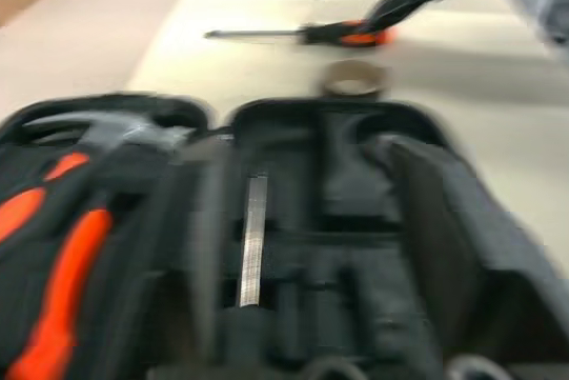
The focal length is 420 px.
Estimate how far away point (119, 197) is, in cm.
23.0
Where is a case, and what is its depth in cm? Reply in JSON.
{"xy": [366, 166], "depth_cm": 24.4}
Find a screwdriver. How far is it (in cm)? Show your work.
Position in the image: (336, 35)
Edge pixels: (205, 34), (391, 34)
Size in the image = 391 − 205 = 186 px
Actual size ≈ 18.2 cm
Distance = focal length × actual size ÷ size in the image = 420 × 18.2 ÷ 186 = 41.1 cm
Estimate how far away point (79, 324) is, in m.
0.175
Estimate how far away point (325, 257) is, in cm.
19.6
